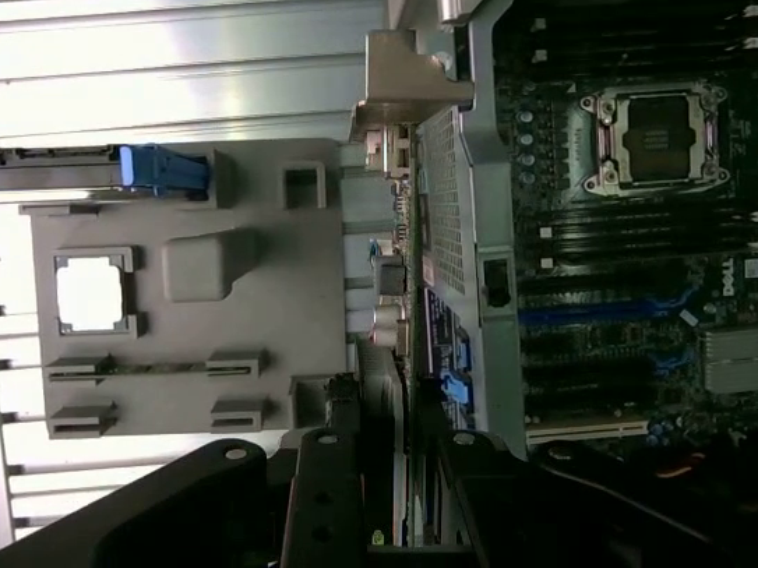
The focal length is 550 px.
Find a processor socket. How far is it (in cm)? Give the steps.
Location: (655, 129)
Edge pixels: (595, 142), (717, 136)
Size in the image = √((717 − 595)² + (142 − 136)²) = 122 px
True size ≈ 8.5 cm
Distance = focal length × true size ÷ size in the image = 550 × 8.5 ÷ 122 = 38.3 cm
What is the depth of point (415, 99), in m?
0.123
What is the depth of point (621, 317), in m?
0.381
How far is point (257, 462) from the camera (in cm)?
9.9
